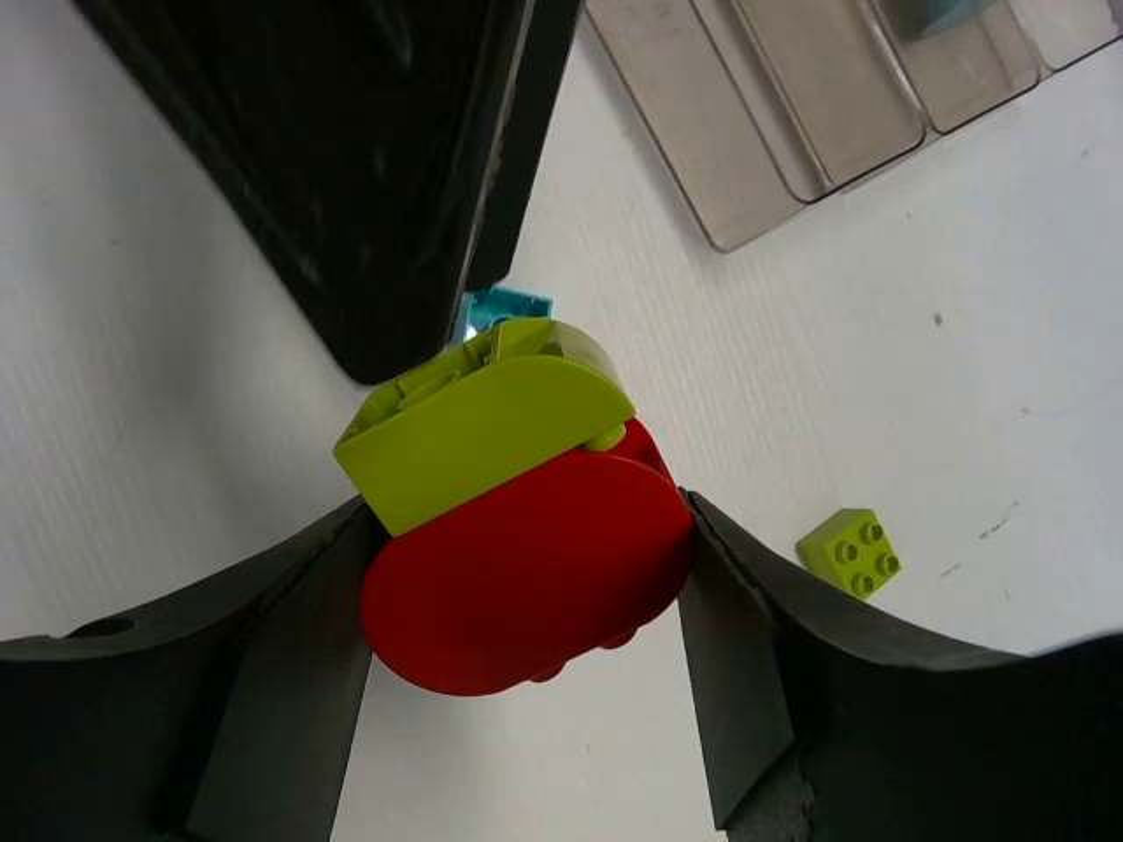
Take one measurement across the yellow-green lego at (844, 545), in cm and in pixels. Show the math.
True size ≈ 3.5 cm
Edge pixels: (826, 521), (877, 588)
Size in pixels = √((877 − 826)² + (588 − 521)²) = 84 px
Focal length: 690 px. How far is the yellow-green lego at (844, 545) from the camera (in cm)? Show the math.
Distance from the camera = focal length × true size ÷ size in pixels = 690 × 3.5 ÷ 84 = 28.8 cm
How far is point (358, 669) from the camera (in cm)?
12.6
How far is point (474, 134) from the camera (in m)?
0.07
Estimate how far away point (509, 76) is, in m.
0.07
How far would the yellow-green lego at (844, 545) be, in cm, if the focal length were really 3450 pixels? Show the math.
Distance from the camera = focal length × true size ÷ size in pixels = 3450 × 3.5 ÷ 84 = 143.8 cm
